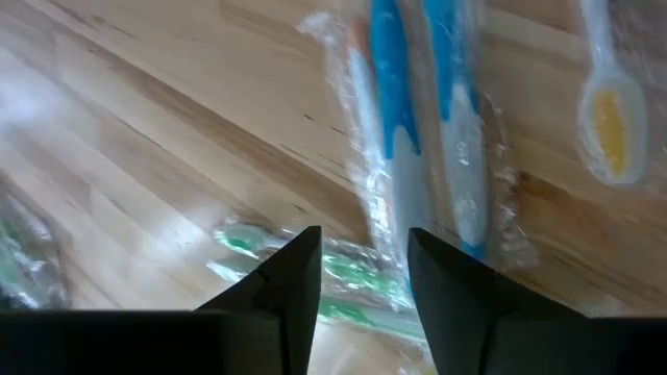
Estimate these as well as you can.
Prompt: Holding the handle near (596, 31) still, which way must the gripper be shifted, right or left as the camera sees it, to end up at the handle? Return JSON.
Response: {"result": "right"}

Prompt: If the gripper sweeps from the far right of the camera view to the far left, does it pass the handle before or after passing its current position? Return JSON.
Response: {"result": "before"}

